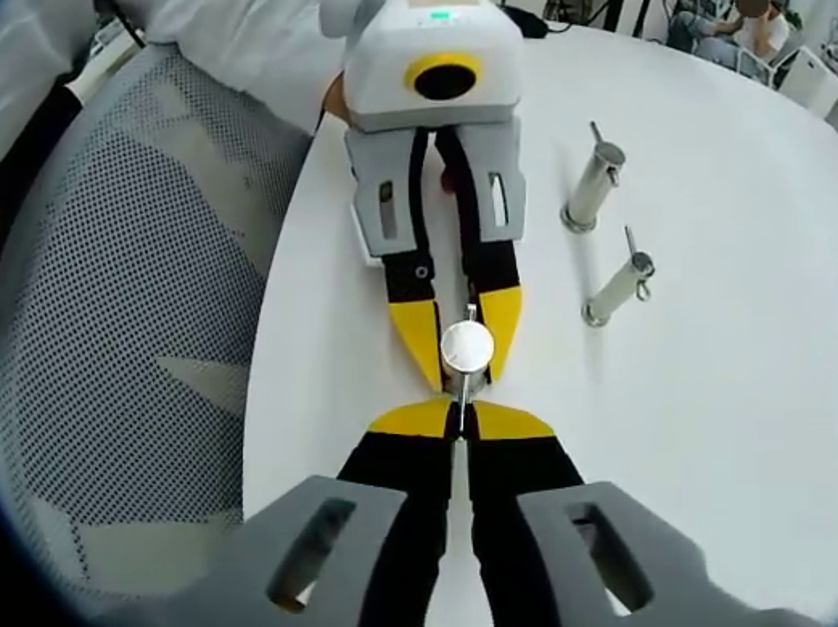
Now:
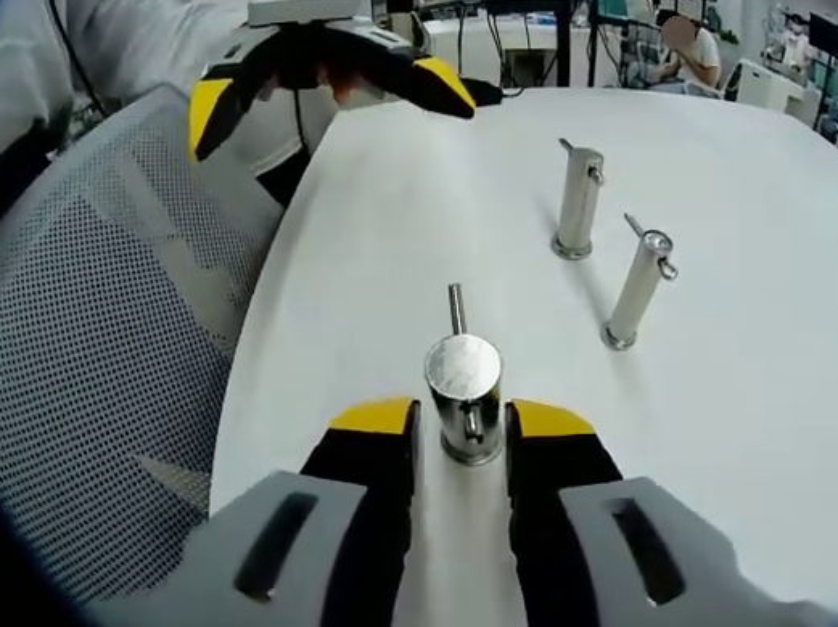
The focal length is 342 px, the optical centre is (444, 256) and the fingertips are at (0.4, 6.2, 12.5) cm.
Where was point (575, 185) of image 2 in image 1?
[593, 172]
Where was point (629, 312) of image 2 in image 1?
[608, 302]
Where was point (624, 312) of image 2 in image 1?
[604, 300]
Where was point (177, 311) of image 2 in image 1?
[202, 216]
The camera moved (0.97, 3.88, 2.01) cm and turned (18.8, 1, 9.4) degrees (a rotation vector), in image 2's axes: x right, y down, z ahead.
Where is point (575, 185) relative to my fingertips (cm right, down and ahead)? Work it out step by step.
Match in image 1: (593, 172)
Lens distortion: small
With the camera's turn undone = (593, 172) rotated by (-18.8, -1, -9.4) degrees = (575, 264)
Disparity in y = 264 - 185 = 79 px
Pixels from centre = 264 - 256 = 8 px
Depth = (focal length · move down - pixels from centre · move ahead) / disparity = (342 · 3.88 - 8 · 2.01) / 79 = (1326.96 - 16.08) / 79 = 1310.88 / 79 = 16.6 cm
Right of the camera ≈ 6.8 cm
Down from the camera ≈ -3.7 cm
Offset = (right, down, depth) - fingertips = (6.8, -3.7, 16.6) - (0.4, 6.2, 12.5) = (6.4, -9.9, 4.1) cm
Between the fingers? no
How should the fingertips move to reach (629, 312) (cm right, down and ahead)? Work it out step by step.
Match in image 1: (608, 302)
Lens distortion: large, but it mostly cancels out here
With the camera's turn undone = (608, 302) rotated by (-18.8, -1, -9.4) degrees = (631, 394)
Disparity in y = 394 - 312 = 82 px
Pixels from centre = 394 - 256 = 138 px
Depth = (focal length · move down - pixels from centre · move ahead) / disparity = (342 · 3.88 - 138 · 2.01) / 82 = (1326.96 - 277.38) / 82 = 1049.58 / 82 = 12.8 cm
Right of the camera ≈ 7.8 cm
Down from the camera ≈ 2.4 cm
Offset = (right, down, depth) - fingertips = (7.8, 2.4, 12.8) - (0.4, 6.2, 12.5) = (7.4, -3.8, 0.3) cm
Between the fingers? no
